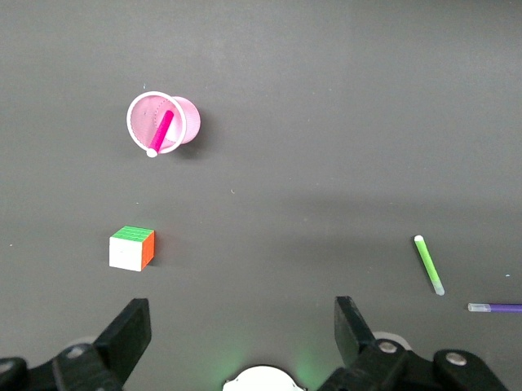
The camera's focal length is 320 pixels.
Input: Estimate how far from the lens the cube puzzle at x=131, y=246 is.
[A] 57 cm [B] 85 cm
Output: [A]
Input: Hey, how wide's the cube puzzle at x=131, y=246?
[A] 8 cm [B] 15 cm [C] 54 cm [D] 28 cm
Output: [A]
